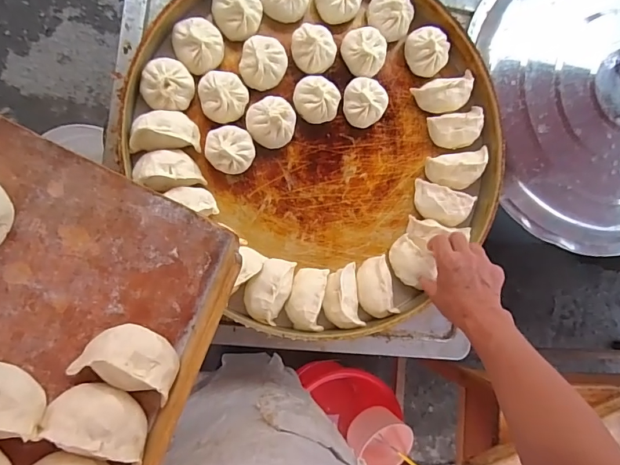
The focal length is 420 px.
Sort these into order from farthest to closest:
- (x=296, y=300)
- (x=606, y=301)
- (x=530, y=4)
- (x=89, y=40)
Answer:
1. (x=606, y=301)
2. (x=89, y=40)
3. (x=530, y=4)
4. (x=296, y=300)

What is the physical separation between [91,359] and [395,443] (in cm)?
91.3

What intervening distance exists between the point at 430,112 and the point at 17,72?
1.160m

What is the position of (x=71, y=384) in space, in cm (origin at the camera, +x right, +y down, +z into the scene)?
(-21.9, 13.9, 38.0)

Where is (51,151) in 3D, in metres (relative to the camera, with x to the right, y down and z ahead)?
(-0.237, -0.074, 0.384)

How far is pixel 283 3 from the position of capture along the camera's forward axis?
59.2 cm

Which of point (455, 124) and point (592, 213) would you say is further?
point (592, 213)

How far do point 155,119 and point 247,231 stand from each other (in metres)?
0.194

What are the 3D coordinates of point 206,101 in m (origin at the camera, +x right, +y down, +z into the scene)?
(-0.144, -0.181, 0.585)

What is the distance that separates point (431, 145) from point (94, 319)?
532 millimetres

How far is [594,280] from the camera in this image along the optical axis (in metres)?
1.528

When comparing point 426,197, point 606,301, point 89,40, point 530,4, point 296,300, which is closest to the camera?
point 296,300

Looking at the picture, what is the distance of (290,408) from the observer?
0.546m

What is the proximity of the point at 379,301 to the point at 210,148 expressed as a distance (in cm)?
31.9

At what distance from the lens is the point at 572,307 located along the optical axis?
152.4 cm

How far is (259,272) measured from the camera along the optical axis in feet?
1.908

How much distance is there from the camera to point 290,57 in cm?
62.8

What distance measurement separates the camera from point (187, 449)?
451 mm

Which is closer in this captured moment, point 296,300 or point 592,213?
point 296,300

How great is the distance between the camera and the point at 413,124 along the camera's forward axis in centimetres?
67.0

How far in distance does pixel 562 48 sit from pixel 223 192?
1.984 feet

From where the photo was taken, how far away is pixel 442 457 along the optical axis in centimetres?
101.3
